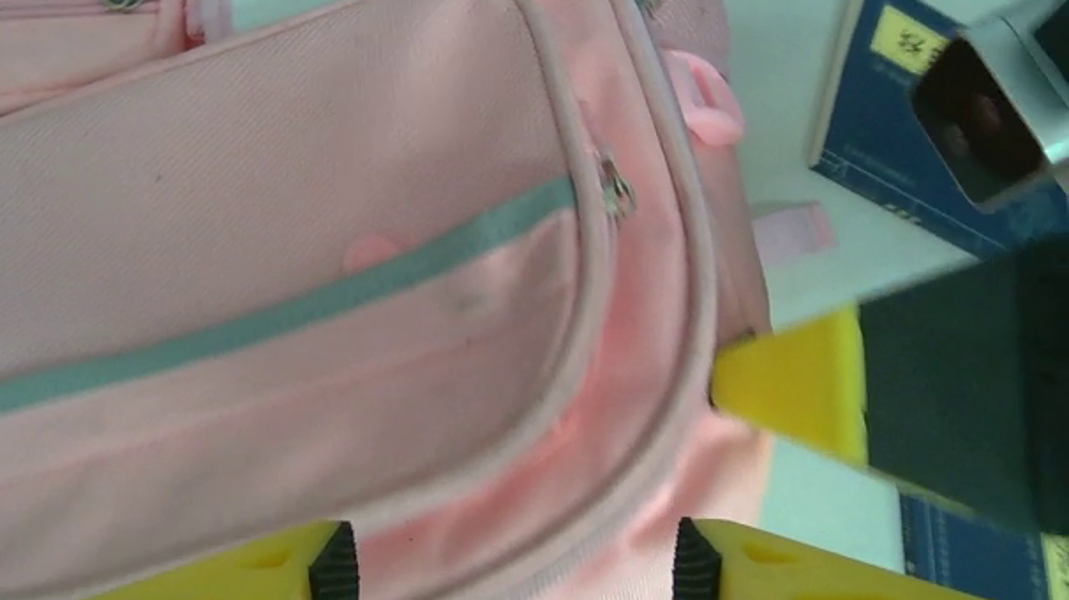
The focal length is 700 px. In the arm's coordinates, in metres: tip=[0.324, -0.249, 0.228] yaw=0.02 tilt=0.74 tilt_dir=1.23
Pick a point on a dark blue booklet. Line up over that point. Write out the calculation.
Dark blue booklet: at (902, 140)
Going straight down, the gripper lands at: (423, 517)
Error right in the image ~ 0.301 m
Error up in the image ~ 0.193 m
Image right, in the arm's axes = (cos(yaw), sin(yaw)) = (cos(0.02), sin(0.02)) = (1.000, 0.020)
Image up, in the arm's axes = (-sin(yaw), cos(yaw)) = (-0.020, 1.000)
Move = error right * image right + error up * image up = 0.301 * (1.000, 0.020) + 0.193 * (-0.020, 1.000) = (0.297, 0.199) m
Goal = tip + move = (0.324, -0.249) + (0.297, 0.199) = (0.621, -0.050) m
Distance to move = sqrt(0.297**2 + 0.199**2) = 0.358 m
Already lined up (within 0.02 m)? 0.358 >= 0.02, so no
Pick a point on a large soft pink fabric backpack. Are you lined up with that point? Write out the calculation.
Large soft pink fabric backpack: at (293, 193)
Going straight down, the gripper lands at: (423, 517)
Error right in the image ~ -0.034 m
Error up in the image ~ 0.095 m
Image right, in the arm's axes = (cos(yaw), sin(yaw)) = (cos(0.02), sin(0.02)) = (1.000, 0.020)
Image up, in the arm's axes = (-sin(yaw), cos(yaw)) = (-0.020, 1.000)
Move = error right * image right + error up * image up = -0.034 * (1.000, 0.020) + 0.095 * (-0.020, 1.000) = (-0.036, 0.094) m
Goal = tip + move = (0.324, -0.249) + (-0.036, 0.094) = (0.288, -0.155) m
Distance to move = sqrt((-0.036)**2 + 0.094**2) = 0.101 m
Lined up (within 0.02 m)? 0.101 >= 0.02, so no
